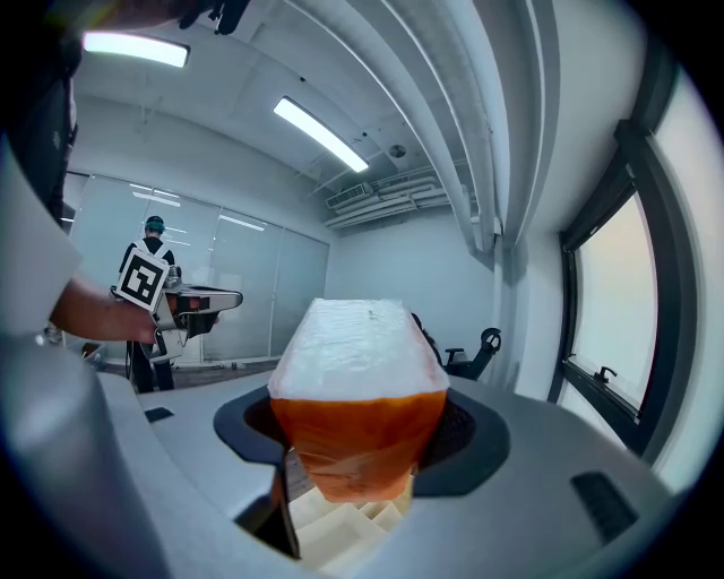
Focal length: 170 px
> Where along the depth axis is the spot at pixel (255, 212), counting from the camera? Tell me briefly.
In this image, the depth of the spot at pixel (255, 212) is roughly 242.7 cm.
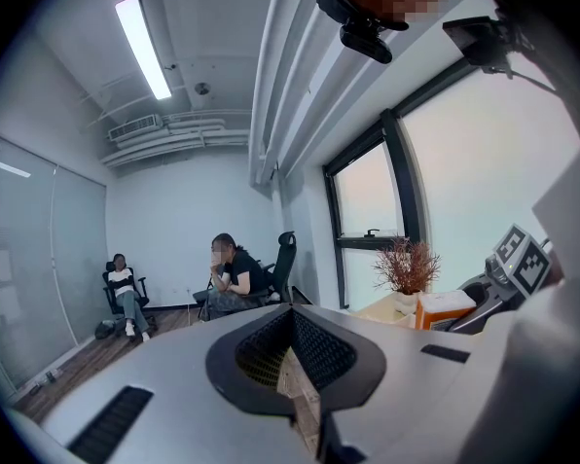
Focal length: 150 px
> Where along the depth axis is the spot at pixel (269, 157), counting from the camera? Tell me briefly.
In this image, the depth of the spot at pixel (269, 157) is roughly 156.0 cm.
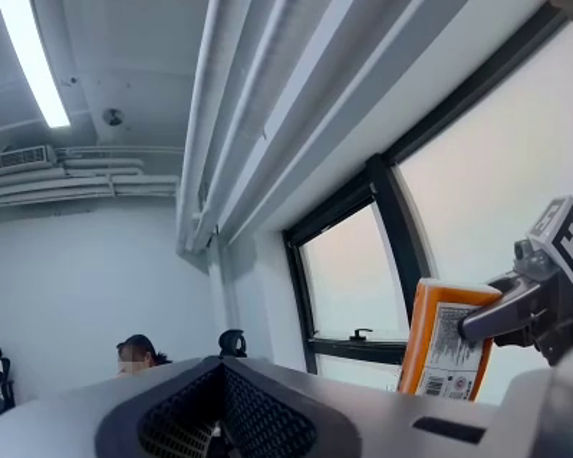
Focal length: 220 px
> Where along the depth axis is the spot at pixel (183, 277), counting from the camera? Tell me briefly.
In this image, the depth of the spot at pixel (183, 277) is roughly 221.1 cm.
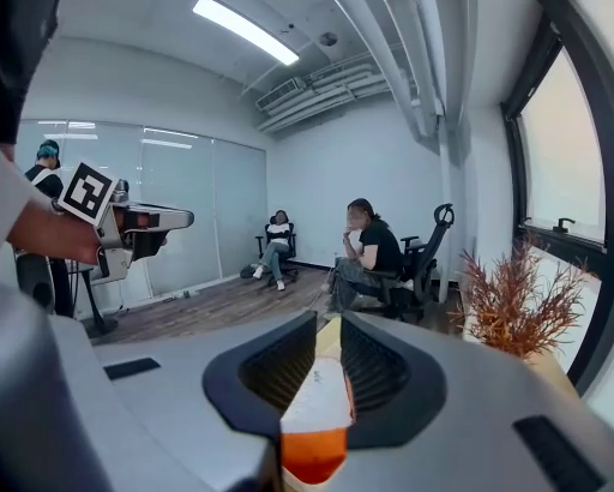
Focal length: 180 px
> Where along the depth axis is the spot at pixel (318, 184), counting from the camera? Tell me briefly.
In this image, the depth of the spot at pixel (318, 184) is roughly 287.3 cm.
